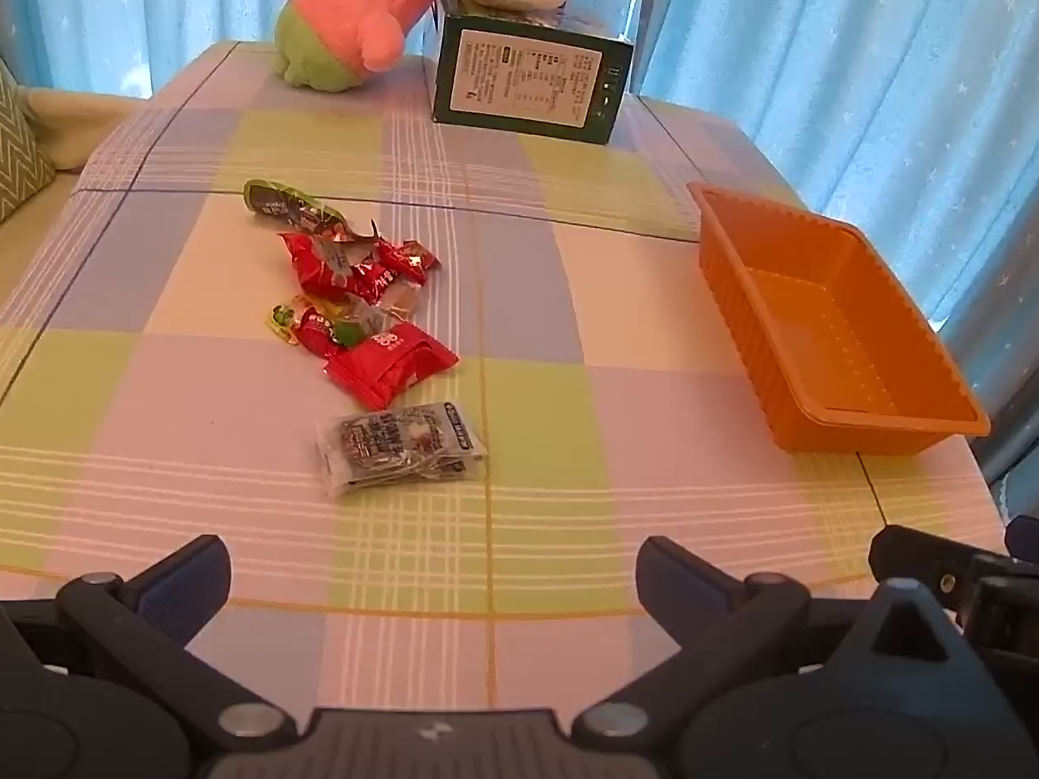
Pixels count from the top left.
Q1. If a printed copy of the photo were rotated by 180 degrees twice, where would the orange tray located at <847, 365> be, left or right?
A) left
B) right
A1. B

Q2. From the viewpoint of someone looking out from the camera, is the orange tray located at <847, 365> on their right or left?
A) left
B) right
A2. B

